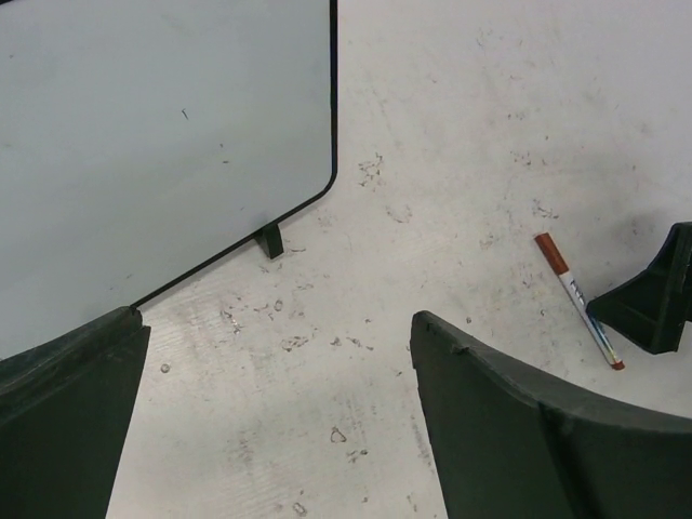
### If you guide a person sharing the camera's view toward the whiteboard at (x=82, y=137) by clock directions, with 12 straight ahead, is it closer to 9 o'clock or 3 o'clock?
A. 3 o'clock B. 9 o'clock
B

### To get the whiteboard at (x=82, y=137) out of the picture by the longest sideways route, do I slide it left or right?
A. right B. left
A

